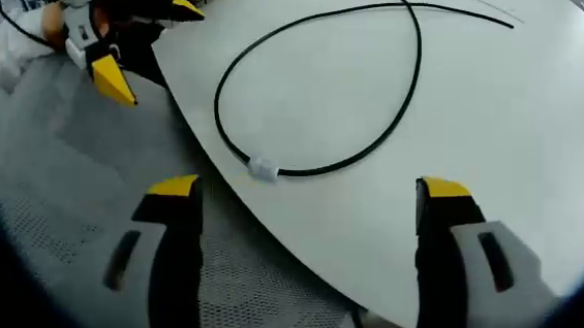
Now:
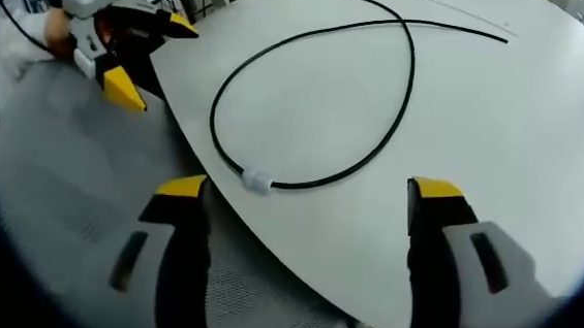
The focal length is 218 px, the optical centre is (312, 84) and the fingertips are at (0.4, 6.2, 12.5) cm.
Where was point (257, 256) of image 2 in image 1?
[266, 245]
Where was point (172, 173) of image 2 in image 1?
[174, 166]
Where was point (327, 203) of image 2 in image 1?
[334, 190]
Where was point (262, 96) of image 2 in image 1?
[266, 81]
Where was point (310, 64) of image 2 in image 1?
[315, 47]
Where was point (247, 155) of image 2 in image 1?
[252, 141]
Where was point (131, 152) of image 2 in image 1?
[131, 146]
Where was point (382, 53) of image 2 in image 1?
[387, 37]
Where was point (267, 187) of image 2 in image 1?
[274, 175]
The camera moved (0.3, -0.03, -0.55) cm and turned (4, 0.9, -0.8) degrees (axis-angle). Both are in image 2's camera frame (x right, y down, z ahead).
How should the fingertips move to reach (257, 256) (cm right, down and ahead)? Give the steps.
Same point in image 1: (266, 245)
Lens distortion: too large to triangulate
Estimated depth ~ 15.5 cm
Right of the camera ~ -5.2 cm
Down from the camera ~ 16.4 cm
From the fingertips = (right, down, depth) - fingertips = (-5.2, 16.4, 15.5) - (0.4, 6.2, 12.5) = (-5.6, 10.2, 3.0) cm
Would the fingertips close on that exact spot? no
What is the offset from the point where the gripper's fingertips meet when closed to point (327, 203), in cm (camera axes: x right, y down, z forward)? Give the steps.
Same point in image 1: (334, 190)
Lens distortion: too large to triangulate
Estimated depth ~ 18.7 cm
Right of the camera ~ 1.4 cm
Down from the camera ~ 11.4 cm
From the fingertips = (right, down, depth) - fingertips = (1.4, 11.4, 18.7) - (0.4, 6.2, 12.5) = (1.0, 5.2, 6.2) cm
Would the fingertips close on that exact spot? no
